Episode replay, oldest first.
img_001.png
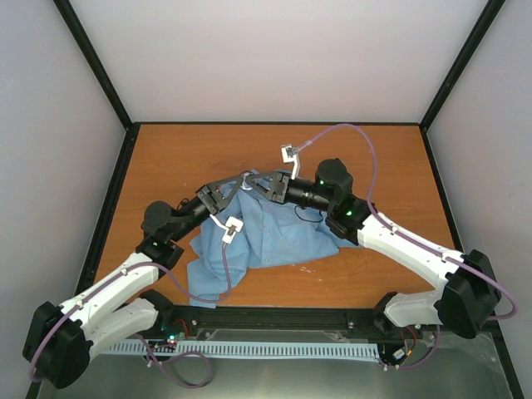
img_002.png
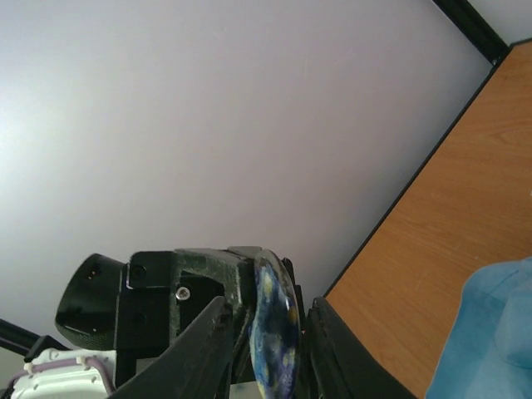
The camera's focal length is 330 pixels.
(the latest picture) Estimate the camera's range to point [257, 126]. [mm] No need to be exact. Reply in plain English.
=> 630 millimetres.
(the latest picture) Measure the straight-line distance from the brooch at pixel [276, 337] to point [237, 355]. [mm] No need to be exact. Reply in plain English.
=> 58 millimetres or so.
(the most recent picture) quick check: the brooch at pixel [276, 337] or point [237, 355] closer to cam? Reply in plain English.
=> The brooch at pixel [276, 337], I think.
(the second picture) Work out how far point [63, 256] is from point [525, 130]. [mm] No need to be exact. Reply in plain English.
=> roughly 812 millimetres
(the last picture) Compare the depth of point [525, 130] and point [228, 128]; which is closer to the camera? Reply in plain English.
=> Should be point [525, 130].
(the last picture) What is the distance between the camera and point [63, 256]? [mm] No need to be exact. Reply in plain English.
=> Roughly 617 millimetres.
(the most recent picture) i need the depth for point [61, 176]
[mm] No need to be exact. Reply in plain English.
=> That's 587 millimetres.
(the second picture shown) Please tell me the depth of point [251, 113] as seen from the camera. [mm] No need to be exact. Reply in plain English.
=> It's about 623 millimetres away.
